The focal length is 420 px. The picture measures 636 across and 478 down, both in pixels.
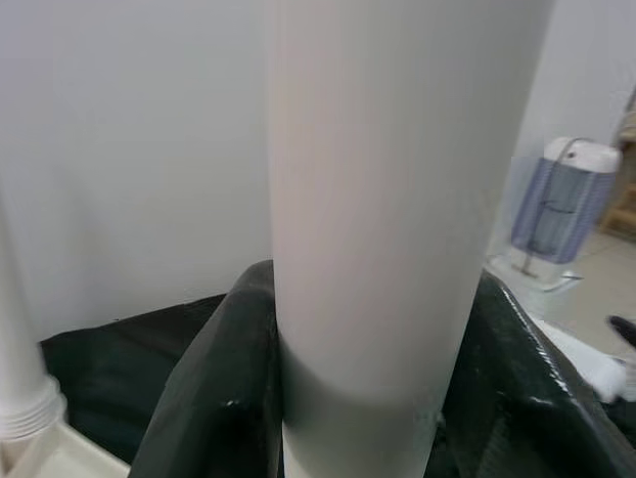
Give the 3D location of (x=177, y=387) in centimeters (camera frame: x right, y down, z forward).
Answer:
(-1.9, 2.0, 5.7)

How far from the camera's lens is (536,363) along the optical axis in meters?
0.057

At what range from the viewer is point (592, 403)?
56 millimetres

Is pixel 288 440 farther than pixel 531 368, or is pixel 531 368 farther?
pixel 288 440

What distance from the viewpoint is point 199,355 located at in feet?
0.192

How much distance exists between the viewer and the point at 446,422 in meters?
0.072

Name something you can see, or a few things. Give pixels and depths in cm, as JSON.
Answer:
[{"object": "small white-and-blue household appliance", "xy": [560, 197], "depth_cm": 88.6}]

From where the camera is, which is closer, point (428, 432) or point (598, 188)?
point (428, 432)

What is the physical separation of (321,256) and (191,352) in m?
0.024

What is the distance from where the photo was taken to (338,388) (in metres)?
0.063

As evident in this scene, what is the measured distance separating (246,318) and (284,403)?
0.019m

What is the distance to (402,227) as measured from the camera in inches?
2.10

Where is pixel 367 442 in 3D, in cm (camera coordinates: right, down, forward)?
(0.8, 3.4, 6.9)

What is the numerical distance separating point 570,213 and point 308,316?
38.86 inches

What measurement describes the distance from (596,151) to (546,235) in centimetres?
19.9

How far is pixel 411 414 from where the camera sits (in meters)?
0.067

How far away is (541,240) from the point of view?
0.931 m

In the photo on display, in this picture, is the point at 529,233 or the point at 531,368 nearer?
the point at 531,368
